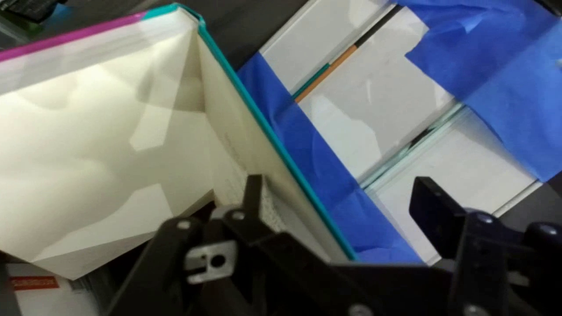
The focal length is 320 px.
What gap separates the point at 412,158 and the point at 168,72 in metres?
0.15

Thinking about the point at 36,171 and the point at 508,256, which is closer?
the point at 508,256

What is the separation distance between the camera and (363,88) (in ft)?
0.69

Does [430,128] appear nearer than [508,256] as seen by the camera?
No

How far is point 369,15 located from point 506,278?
0.18 metres

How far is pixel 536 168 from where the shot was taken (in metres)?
0.19

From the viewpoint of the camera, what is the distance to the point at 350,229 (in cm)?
19.7

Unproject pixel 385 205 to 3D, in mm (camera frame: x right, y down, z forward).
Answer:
(63, 29, 195)

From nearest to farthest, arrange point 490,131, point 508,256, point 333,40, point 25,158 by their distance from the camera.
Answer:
point 508,256 → point 25,158 → point 490,131 → point 333,40

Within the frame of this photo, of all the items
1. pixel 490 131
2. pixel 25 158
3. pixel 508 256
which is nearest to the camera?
pixel 508 256

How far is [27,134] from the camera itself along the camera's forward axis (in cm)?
15.8

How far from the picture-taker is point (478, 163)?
0.19 meters

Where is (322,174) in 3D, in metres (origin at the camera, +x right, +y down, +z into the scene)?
(0.026, 0.011, 0.206)

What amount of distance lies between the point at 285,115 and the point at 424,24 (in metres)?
0.10

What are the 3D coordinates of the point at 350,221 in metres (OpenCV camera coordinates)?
(0.042, 0.039, 0.197)

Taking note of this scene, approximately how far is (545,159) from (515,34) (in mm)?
74

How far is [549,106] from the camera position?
182mm

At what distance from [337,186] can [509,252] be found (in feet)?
0.37

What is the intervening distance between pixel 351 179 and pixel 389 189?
2.3 centimetres

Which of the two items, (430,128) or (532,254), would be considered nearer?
(532,254)

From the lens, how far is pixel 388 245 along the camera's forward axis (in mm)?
191

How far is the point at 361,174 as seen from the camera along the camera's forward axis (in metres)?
0.20

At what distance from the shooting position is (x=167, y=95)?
0.19m
